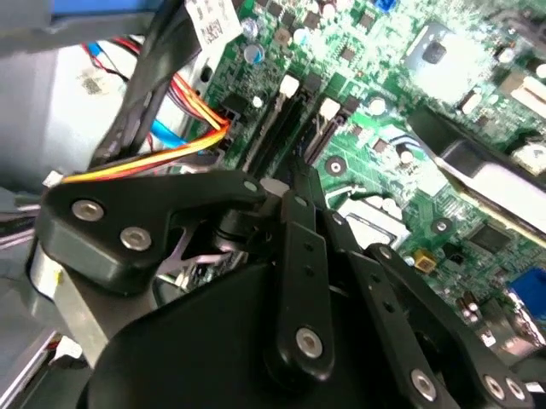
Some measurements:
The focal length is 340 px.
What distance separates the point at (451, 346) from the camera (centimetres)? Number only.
8.9
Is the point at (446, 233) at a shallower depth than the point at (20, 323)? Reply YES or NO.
NO
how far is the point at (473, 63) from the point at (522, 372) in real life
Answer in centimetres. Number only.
16.3
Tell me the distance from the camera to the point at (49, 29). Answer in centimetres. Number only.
7.1
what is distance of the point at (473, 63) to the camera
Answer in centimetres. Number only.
15.5
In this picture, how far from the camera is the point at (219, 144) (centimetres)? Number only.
16.9
